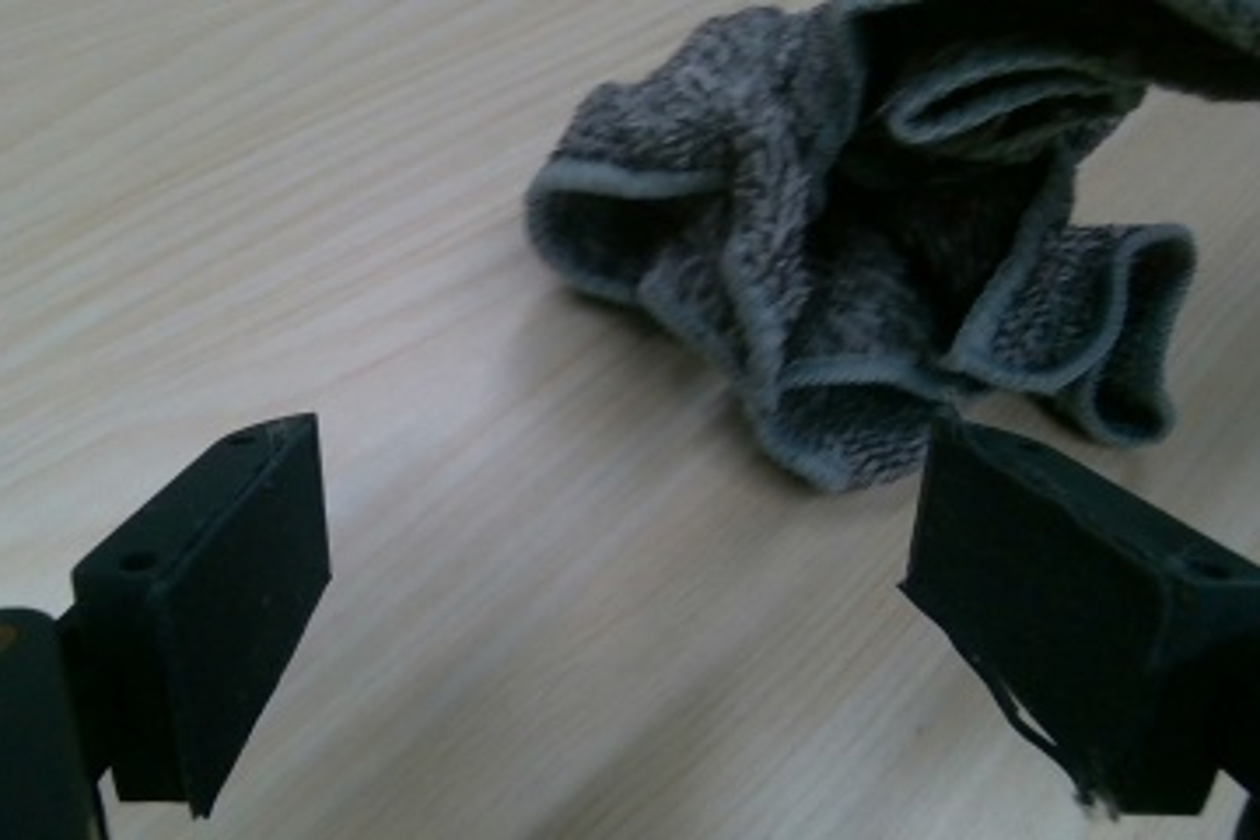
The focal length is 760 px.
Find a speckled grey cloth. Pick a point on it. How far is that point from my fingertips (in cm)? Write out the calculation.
Where the fingertips would meet: pixel (617, 471), depth ≈ 11.4 cm
Speckled grey cloth: pixel (806, 194), depth ≈ 12.7 cm
Forward = object depth - fingertip depth = 12.7 - 11.4 = 1.3 cm
Right of the fingertips ≈ 3.3 cm
Down from the fingertips ≈ -4.5 cm
Straight-line distance = √(forward² + right² + down²) = √(1.3² + 3.3² + (-4.5)²) = 5.7 cm
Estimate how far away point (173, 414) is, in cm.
14.7
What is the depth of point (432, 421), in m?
0.152
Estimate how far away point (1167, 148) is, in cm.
23.0
